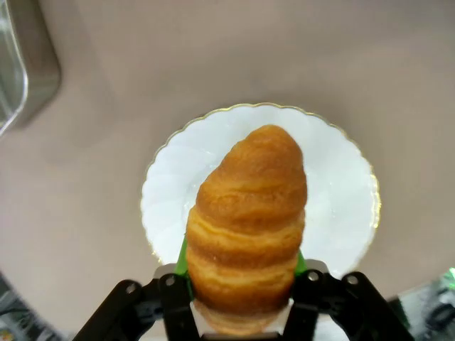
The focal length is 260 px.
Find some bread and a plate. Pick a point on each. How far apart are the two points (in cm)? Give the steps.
Bread: at (247, 217), depth ≈ 9.6 cm
Plate: at (343, 204), depth ≈ 20.9 cm
Difference in the image plane ≈ 9.5 cm
Depth difference = 20.9 - 9.6 = 11.3 cm
Straight-line distance = sqrt(difference in the image plane^2 + depth difference^2) = sqrt(9.5^2 + 11.3^2) = 14.8 cm
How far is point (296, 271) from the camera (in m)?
0.105
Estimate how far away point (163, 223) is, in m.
0.241
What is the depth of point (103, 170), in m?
0.238
